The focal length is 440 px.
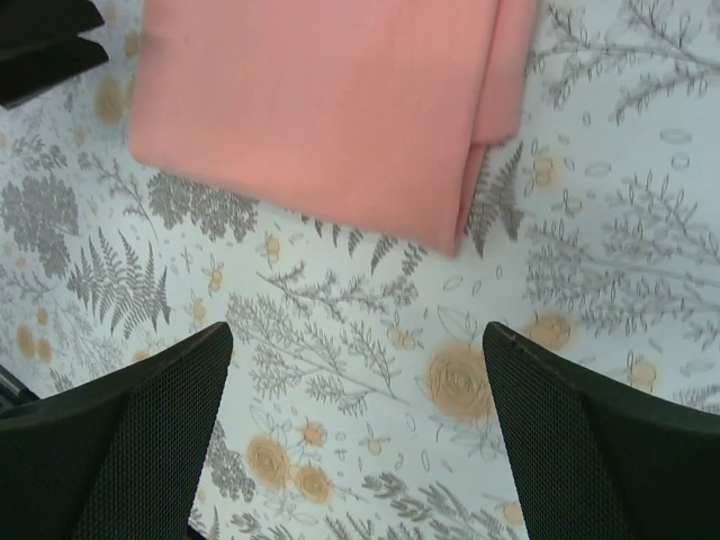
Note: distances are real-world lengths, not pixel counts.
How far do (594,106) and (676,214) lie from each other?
2.40 inches

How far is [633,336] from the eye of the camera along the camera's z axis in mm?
206

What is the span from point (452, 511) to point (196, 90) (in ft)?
0.997

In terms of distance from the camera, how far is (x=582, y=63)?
0.668 feet

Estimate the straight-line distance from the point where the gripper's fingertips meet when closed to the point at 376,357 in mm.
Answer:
131

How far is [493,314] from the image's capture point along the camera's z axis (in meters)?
0.237

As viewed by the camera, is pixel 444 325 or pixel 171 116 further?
pixel 171 116

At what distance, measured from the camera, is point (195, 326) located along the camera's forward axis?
1.161 ft

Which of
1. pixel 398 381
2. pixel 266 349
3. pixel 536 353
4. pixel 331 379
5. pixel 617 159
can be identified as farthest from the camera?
pixel 266 349

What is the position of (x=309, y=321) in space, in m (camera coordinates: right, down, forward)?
(-0.034, 0.031, 0.297)

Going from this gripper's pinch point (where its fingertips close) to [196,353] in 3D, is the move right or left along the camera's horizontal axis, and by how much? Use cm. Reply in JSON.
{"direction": "left", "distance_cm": 4.2}

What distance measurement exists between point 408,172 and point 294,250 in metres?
0.107

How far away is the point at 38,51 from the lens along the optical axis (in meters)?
0.296

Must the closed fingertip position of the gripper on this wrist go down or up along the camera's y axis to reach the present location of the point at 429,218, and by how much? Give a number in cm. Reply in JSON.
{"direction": "up", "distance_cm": 4.8}

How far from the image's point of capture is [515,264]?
0.751 feet

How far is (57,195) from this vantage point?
430 millimetres

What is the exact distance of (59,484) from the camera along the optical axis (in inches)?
2.54

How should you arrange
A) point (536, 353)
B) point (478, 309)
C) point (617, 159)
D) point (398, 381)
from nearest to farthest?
point (536, 353) → point (617, 159) → point (478, 309) → point (398, 381)

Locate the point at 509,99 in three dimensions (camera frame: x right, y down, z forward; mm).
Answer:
(70, -83, 208)

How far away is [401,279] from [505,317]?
6.3cm

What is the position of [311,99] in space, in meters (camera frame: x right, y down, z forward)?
(-0.027, -0.097, 0.244)

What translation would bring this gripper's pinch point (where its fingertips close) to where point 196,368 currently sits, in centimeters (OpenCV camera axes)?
(-4.2, 0.6, -3.3)

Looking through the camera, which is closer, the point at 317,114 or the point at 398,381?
the point at 317,114

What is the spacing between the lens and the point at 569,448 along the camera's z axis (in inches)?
3.44

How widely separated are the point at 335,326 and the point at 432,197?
0.365 ft

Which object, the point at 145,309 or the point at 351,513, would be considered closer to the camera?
the point at 351,513

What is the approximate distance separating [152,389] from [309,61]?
204 millimetres
